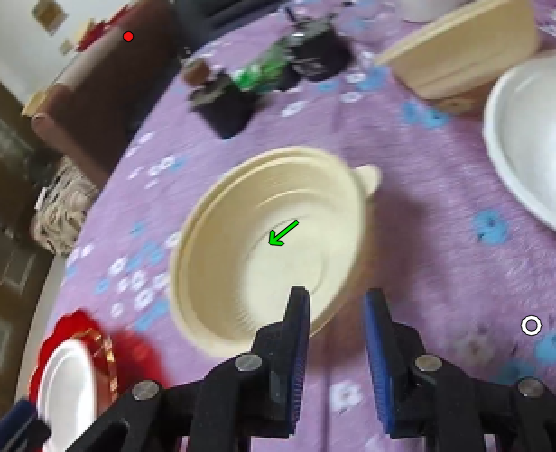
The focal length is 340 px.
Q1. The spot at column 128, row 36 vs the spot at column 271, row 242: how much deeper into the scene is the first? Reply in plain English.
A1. Approximately 108.8 cm.

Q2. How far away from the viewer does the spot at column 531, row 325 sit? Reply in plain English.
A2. 13.4 cm, roughly.

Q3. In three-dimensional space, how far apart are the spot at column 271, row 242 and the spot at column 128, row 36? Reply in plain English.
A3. It comes to 160.2 cm.

